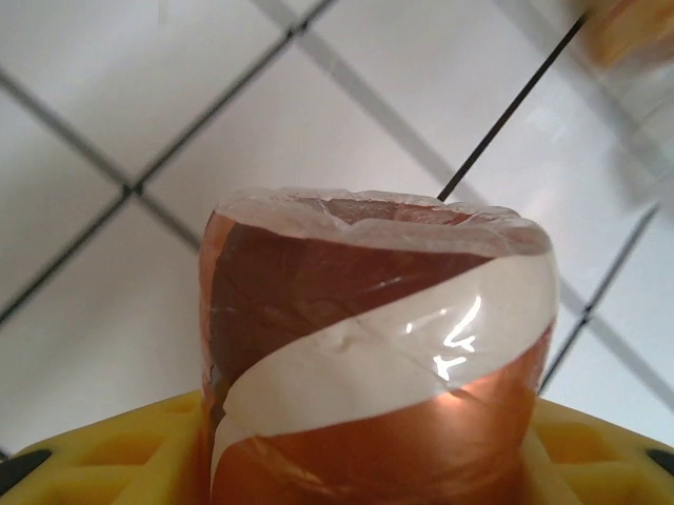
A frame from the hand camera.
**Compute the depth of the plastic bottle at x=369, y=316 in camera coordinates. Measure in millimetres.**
roughly 53 millimetres

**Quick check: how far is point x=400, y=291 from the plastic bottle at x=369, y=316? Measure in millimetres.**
roughly 5 millimetres

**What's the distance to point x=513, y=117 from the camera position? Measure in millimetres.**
roughly 211 millimetres

